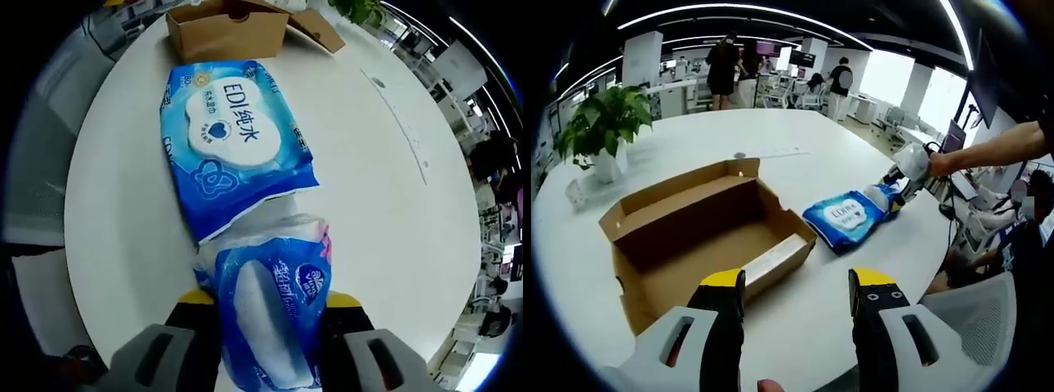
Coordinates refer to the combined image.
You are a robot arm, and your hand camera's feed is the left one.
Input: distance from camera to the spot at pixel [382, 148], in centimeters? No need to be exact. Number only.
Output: 20
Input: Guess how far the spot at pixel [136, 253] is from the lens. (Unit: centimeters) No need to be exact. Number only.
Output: 12
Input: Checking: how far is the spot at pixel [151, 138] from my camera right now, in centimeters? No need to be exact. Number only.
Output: 14
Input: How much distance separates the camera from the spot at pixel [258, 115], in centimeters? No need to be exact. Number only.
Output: 13
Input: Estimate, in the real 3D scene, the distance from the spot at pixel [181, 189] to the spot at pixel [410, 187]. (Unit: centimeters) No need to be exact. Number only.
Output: 29
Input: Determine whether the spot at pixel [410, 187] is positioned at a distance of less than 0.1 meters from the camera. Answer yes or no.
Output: no
